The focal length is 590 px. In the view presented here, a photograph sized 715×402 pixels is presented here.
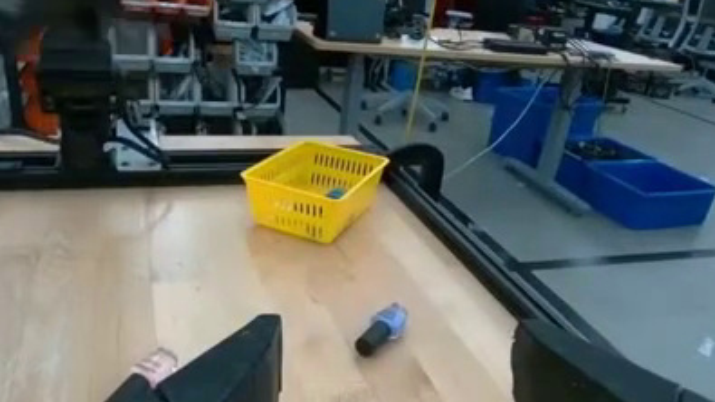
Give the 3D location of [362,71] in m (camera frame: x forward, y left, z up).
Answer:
(2.545, -0.019, 0.547)

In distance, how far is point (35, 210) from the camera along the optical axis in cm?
58.1

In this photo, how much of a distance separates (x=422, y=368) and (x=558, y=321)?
0.409 feet

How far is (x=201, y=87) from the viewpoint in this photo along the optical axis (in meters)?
2.295

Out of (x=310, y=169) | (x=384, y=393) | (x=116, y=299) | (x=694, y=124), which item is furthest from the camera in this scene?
(x=694, y=124)

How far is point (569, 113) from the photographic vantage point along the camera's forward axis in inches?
117.32

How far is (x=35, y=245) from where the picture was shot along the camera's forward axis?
519 mm

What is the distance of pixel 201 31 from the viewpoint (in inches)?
89.58

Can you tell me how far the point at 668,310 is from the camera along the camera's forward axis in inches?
87.72

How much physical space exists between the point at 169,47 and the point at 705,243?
2.570 metres

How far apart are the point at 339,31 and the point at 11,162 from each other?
173.1 cm

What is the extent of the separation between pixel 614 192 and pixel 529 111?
2.236 ft

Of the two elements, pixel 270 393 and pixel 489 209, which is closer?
pixel 270 393

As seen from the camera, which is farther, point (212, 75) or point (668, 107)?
point (668, 107)

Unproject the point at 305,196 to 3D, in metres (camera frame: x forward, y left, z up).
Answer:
(0.574, 0.052, 0.004)

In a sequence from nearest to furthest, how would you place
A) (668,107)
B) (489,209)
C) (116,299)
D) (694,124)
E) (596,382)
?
(596,382), (116,299), (489,209), (694,124), (668,107)

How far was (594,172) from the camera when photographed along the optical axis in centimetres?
301.4

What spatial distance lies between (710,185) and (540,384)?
337.6 centimetres

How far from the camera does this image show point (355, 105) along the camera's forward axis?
2651 millimetres

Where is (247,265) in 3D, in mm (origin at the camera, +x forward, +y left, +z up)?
(536, 103, -60)

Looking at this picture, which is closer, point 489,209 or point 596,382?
point 596,382

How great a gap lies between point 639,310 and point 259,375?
7.902 ft

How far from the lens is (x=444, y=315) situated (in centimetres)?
49.8
